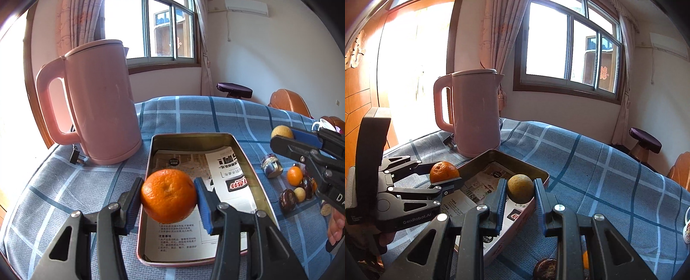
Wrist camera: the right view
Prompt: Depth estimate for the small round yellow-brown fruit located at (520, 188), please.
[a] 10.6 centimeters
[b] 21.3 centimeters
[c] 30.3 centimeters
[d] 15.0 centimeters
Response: [a] 10.6 centimeters

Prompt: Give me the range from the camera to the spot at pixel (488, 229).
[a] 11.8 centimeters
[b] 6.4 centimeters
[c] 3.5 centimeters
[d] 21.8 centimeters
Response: [b] 6.4 centimeters

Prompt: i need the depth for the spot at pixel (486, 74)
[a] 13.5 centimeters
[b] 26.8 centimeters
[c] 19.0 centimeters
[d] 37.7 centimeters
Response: [b] 26.8 centimeters

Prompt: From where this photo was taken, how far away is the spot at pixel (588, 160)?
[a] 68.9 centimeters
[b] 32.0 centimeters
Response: [b] 32.0 centimeters

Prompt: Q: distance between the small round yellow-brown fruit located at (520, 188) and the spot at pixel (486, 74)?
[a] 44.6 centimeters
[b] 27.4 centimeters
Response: [b] 27.4 centimeters

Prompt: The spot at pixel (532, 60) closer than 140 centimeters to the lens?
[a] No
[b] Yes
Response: [b] Yes

